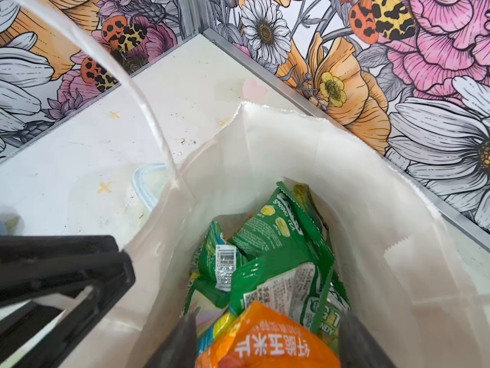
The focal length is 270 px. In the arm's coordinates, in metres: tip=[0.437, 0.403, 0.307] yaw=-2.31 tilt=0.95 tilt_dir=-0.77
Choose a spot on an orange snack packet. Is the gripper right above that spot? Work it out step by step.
Orange snack packet: pixel (269, 359)
Spot straight below the gripper: (260, 328)
Gap right in the picture ~ 0.004 m
Gap up in the picture ~ -0.014 m
Picture right, in the arm's axes = (cos(yaw), sin(yaw)) = (cos(-2.31), sin(-2.31)) = (-0.674, -0.739)
Picture up, in the arm's axes = (-sin(yaw), cos(yaw)) = (0.739, -0.674)
Move = gap right * picture right + gap up * picture up = 0.004 * (-0.674, -0.739) + (-0.014) * (0.739, -0.674) = (-0.013, 0.006) m
New position = tip + move = (0.437, 0.403) + (-0.013, 0.006) = (0.424, 0.409) m
Distance to move = sqrt((-0.013)**2 + 0.006**2) = 0.014 m
Lined up (within 0.02 m)? 0.014 < 0.02, so yes
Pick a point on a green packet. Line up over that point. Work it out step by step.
Green packet: pixel (218, 262)
Spot straight below the gripper: (260, 328)
Gap right in the picture ~ -0.030 m
Gap up in the picture ~ 0.040 m
Picture right, in the arm's axes = (cos(yaw), sin(yaw)) = (cos(-2.31), sin(-2.31)) = (-0.674, -0.739)
Picture up, in the arm's axes = (-sin(yaw), cos(yaw)) = (0.739, -0.674)
Move = gap right * picture right + gap up * picture up = -0.030 * (-0.674, -0.739) + 0.040 * (0.739, -0.674) = (0.050, -0.005) m
New position = tip + move = (0.437, 0.403) + (0.050, -0.005) = (0.487, 0.398) m
Distance to move = sqrt(0.050**2 + (-0.005)**2) = 0.050 m
Lined up before moving (within 0.02 m)? 0.050 >= 0.02, so no
